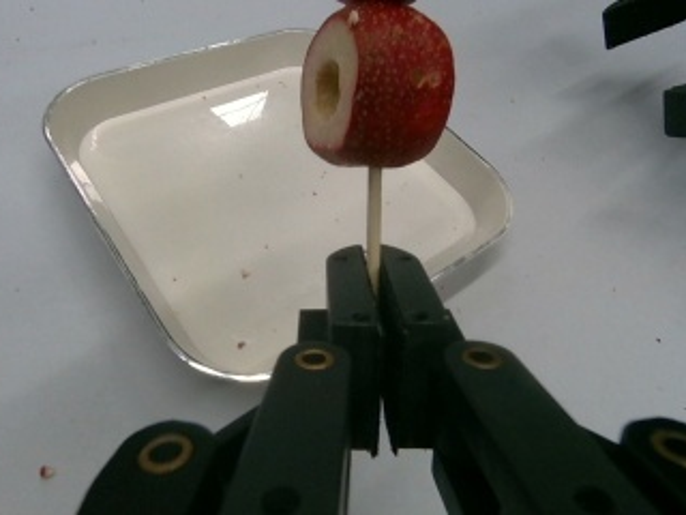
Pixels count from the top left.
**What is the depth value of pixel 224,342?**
153 mm

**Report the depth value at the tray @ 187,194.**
184 mm

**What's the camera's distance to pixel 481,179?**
208 mm

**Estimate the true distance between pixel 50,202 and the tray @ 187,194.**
51 mm

